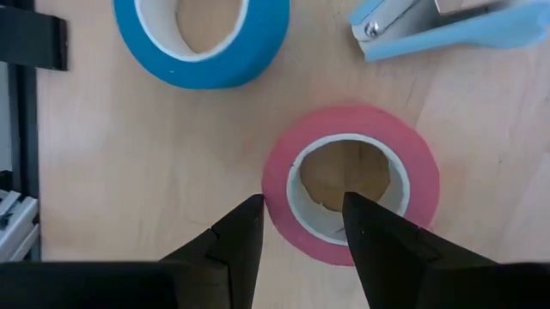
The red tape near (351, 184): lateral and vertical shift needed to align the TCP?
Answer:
Right 0.02 m / up 0.00 m.
